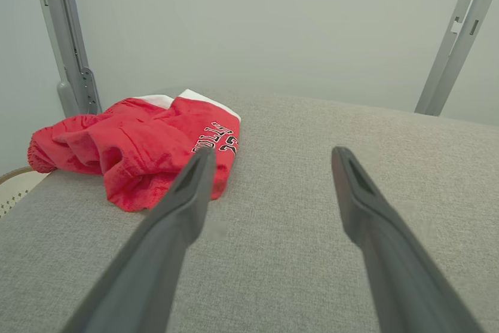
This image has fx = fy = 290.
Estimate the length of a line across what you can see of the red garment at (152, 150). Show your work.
Physical size ≈ 24.0 cm
Endpoints: (32, 168), (237, 139)
Size in pixels = √((237 - 32)² + (168 - 139)²) = 207 px
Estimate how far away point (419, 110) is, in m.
0.81
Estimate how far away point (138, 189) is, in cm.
27.8
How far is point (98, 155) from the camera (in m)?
0.27
